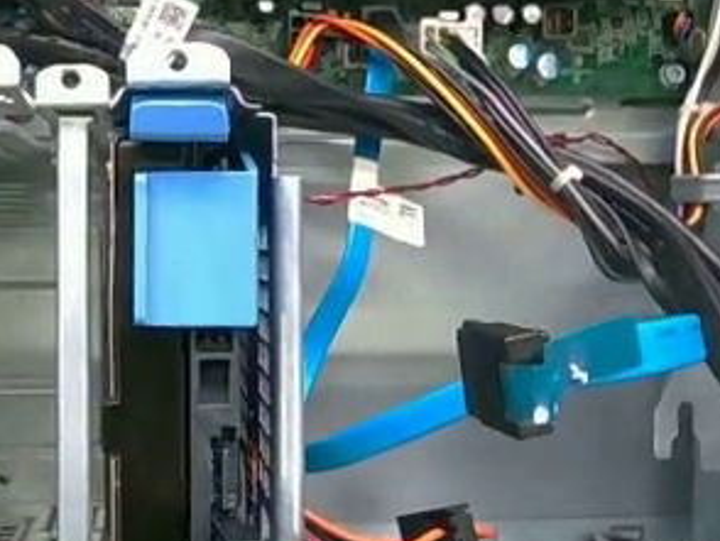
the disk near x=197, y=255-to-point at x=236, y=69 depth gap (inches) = 2.8
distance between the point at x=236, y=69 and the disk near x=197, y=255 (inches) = 3.4
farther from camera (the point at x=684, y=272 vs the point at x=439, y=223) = point at x=439, y=223
